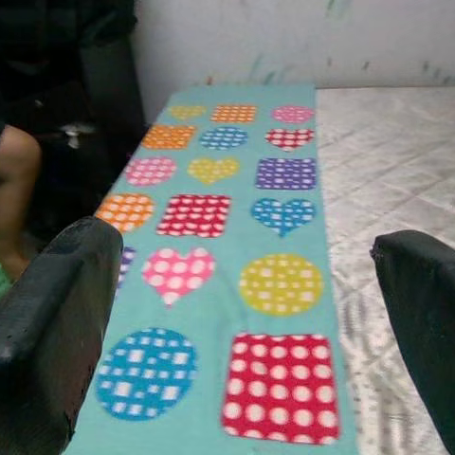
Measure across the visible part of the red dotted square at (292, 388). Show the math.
Physical size ≈ 13.7 cm
Edge pixels: (226, 388), (336, 389)
Size in the image = √((336 − 226)² + (389 − 388)²) = 110 px
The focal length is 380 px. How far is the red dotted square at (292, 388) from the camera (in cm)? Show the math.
Distance = focal length × physical size ÷ size in the image = 380 × 13.7 ÷ 110 = 47.3 cm
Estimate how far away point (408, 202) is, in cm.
76.7
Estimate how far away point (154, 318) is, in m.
0.59
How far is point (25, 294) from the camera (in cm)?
6.3
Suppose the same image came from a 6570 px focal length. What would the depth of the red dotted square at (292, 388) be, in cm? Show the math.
Distance = focal length × physical size ÷ size in the image = 6570 × 13.7 ÷ 110 = 818.3 cm
